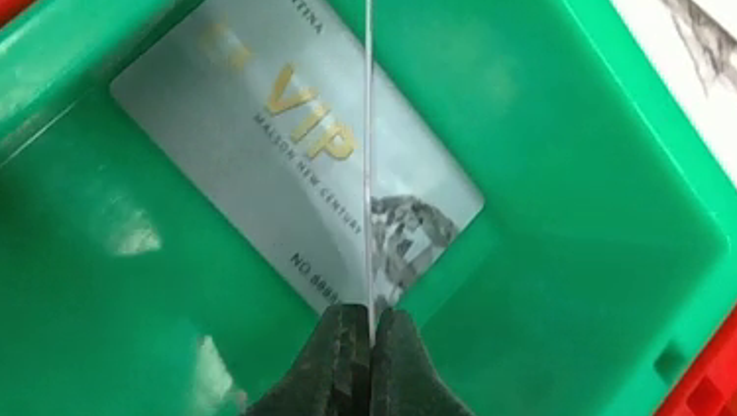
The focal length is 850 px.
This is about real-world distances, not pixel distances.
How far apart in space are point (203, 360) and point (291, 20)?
8.2 cm

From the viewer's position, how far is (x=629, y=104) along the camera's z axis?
0.15 metres

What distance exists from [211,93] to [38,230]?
1.88 inches

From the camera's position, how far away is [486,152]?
8.03 inches

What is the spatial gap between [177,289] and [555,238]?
0.293 ft

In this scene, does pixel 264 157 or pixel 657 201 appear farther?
pixel 264 157

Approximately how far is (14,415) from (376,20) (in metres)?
0.12

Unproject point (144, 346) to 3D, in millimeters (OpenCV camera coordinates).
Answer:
(-50, 31, 193)

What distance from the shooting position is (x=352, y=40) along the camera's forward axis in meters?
0.21

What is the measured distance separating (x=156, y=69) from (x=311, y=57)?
0.04 meters

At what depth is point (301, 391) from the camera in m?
0.10

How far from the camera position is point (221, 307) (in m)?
0.20

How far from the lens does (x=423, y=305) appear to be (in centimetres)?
21.9

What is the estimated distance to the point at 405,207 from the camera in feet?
0.71

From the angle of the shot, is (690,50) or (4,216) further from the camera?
(690,50)

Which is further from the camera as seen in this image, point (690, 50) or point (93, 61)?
point (690, 50)

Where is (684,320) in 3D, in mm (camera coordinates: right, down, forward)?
(60, 21, 159)

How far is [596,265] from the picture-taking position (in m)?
0.19

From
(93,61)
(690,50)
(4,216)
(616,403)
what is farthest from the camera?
(690,50)

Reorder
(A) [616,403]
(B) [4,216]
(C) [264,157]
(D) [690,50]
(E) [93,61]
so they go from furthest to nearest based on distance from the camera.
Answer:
(D) [690,50] → (C) [264,157] → (B) [4,216] → (A) [616,403] → (E) [93,61]

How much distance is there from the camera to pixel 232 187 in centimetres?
19.8

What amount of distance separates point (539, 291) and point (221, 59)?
9.0 cm

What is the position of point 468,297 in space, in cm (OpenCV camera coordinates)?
(2.6, 2.3, 21.5)
